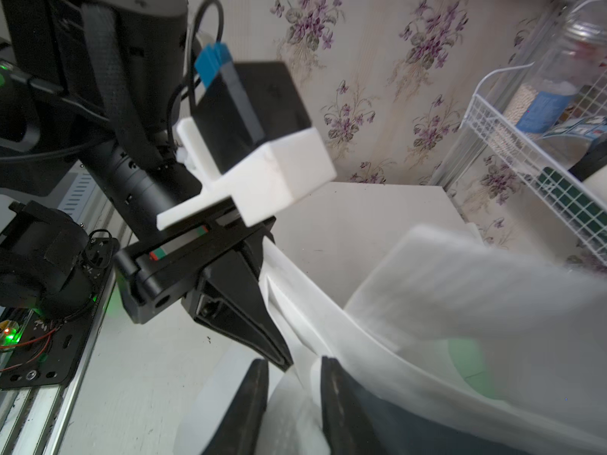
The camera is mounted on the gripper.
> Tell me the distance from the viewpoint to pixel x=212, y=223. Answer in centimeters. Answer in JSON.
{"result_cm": 14.3}
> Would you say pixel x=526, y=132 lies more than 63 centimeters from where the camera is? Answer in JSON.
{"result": false}
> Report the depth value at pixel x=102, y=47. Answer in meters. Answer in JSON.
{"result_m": 0.108}
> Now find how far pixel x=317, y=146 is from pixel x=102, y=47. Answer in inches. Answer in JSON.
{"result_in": 4.2}
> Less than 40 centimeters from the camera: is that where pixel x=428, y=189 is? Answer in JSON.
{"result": false}
